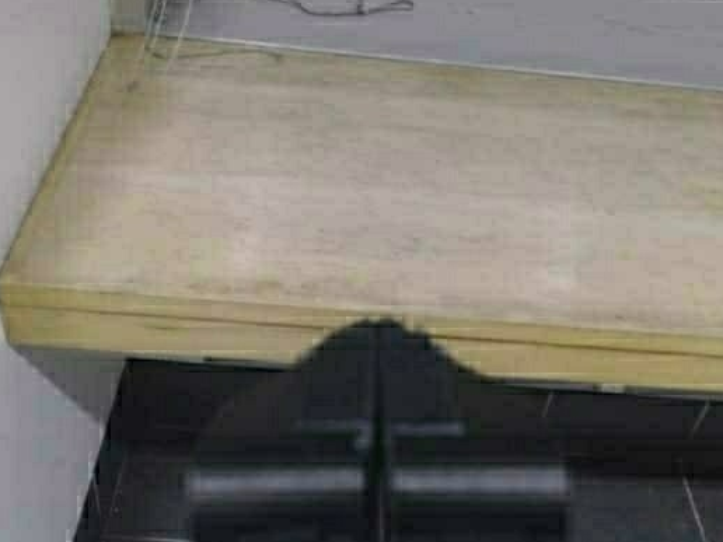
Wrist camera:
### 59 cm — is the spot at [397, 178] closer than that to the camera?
no

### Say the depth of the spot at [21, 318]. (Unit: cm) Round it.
94 cm

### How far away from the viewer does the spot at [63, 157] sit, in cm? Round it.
107 cm

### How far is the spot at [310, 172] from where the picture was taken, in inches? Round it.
43 in

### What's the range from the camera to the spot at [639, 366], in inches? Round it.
38 in

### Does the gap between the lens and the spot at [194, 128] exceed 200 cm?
no

